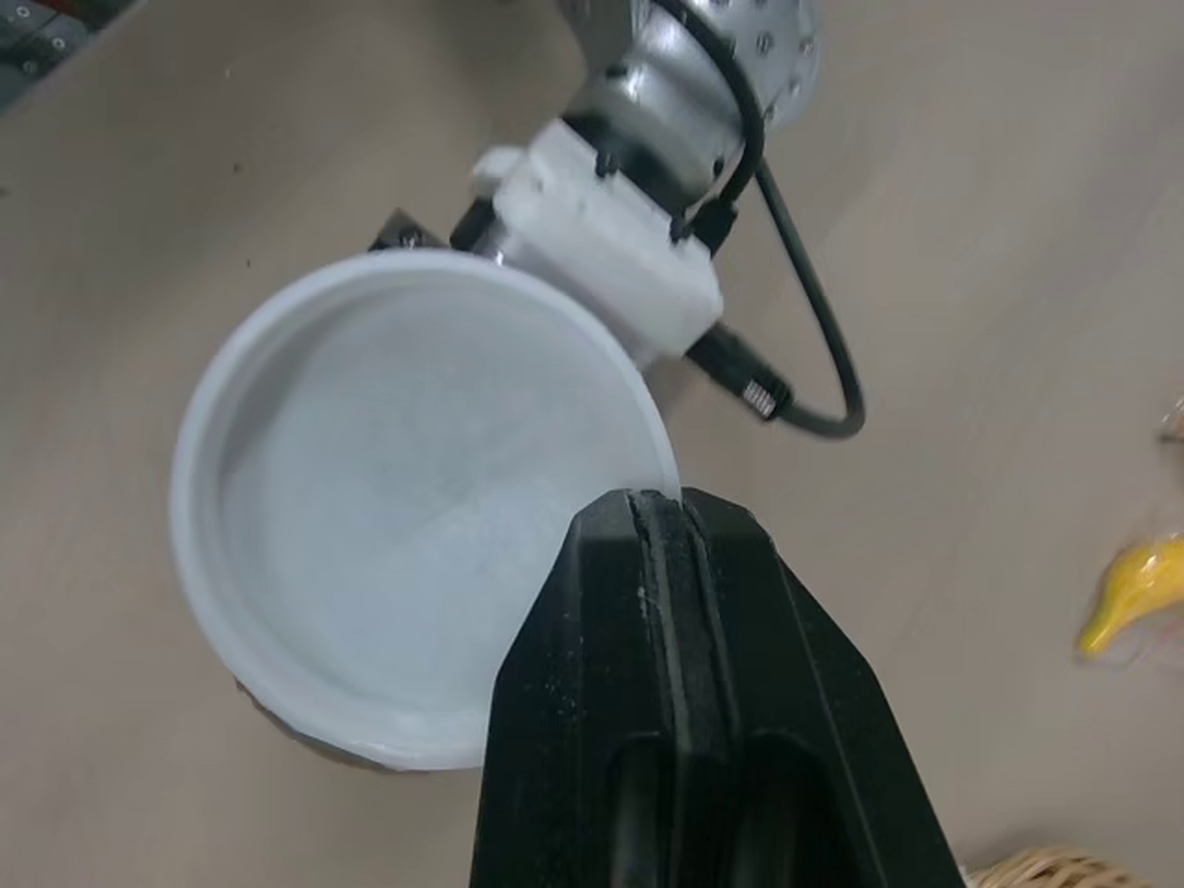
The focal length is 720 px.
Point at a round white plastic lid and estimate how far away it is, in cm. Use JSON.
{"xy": [400, 433], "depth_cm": 10.4}
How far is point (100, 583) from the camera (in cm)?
20.4
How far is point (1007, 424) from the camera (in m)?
0.35
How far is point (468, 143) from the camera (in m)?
0.25
